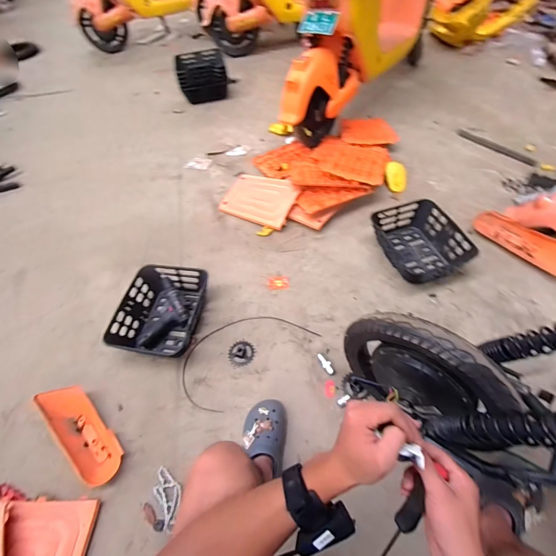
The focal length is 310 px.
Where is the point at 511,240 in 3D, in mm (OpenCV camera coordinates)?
(885, -142, 1176)

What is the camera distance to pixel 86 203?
150.7cm

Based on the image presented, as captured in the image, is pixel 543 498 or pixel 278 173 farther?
pixel 278 173

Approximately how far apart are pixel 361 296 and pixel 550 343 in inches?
23.81

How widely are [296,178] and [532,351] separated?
107.3cm

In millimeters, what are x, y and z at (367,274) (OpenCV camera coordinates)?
(335, -12, 1164)

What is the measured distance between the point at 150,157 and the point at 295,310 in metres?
1.286

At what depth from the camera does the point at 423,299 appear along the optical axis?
107.5 centimetres

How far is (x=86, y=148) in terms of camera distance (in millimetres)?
1752

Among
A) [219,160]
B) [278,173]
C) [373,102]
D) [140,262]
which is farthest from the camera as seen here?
[373,102]

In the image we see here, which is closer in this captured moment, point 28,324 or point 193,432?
point 193,432

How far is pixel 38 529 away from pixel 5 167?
5.901 feet

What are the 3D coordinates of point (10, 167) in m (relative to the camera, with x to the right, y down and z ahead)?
(-1.466, -0.605, 1.697)

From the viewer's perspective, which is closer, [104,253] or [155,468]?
[155,468]

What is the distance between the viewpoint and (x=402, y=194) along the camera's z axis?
1.444 metres

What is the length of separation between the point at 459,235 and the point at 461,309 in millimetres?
271

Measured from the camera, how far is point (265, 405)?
0.854 m

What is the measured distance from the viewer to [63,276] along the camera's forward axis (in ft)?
4.370

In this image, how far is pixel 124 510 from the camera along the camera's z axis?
0.788 m

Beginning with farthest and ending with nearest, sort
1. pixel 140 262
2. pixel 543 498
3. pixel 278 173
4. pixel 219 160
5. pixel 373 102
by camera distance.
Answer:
pixel 373 102
pixel 219 160
pixel 278 173
pixel 140 262
pixel 543 498

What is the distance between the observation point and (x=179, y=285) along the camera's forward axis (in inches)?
44.08

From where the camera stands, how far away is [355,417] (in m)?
0.350

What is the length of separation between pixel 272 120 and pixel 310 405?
66.39 inches
